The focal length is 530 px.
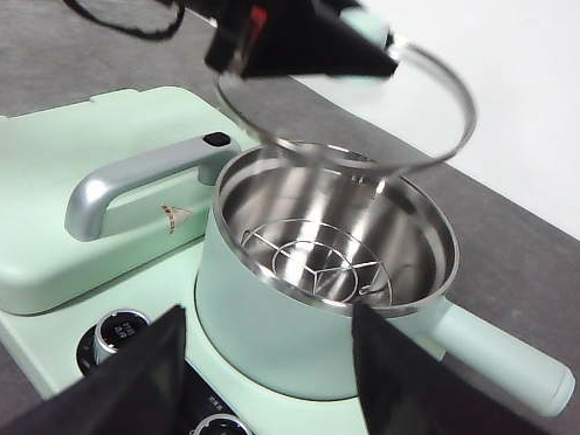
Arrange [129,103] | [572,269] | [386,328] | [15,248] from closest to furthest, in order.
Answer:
[386,328], [15,248], [129,103], [572,269]

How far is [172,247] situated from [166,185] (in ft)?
0.150

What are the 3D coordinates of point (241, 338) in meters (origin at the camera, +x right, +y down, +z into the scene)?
(-0.029, 0.071, 0.311)

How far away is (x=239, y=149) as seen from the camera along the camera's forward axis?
390 mm

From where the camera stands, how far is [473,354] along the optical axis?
12.34 inches

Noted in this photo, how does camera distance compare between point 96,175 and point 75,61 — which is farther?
point 75,61

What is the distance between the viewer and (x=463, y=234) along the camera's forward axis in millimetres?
595

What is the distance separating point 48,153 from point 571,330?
488mm

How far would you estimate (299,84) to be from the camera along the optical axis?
2.608 ft

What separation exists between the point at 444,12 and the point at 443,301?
0.458 m

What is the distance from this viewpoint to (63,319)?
12.62 inches

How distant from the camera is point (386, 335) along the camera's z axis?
10.5 cm

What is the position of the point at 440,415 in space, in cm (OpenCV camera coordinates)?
(2.1, 2.8, 7.8)

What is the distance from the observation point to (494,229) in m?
0.618

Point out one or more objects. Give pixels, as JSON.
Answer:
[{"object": "wire rack", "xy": [323, 255]}]

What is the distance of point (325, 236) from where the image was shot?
1.256 ft

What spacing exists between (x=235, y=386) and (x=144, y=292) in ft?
0.291

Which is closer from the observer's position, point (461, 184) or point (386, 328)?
point (386, 328)
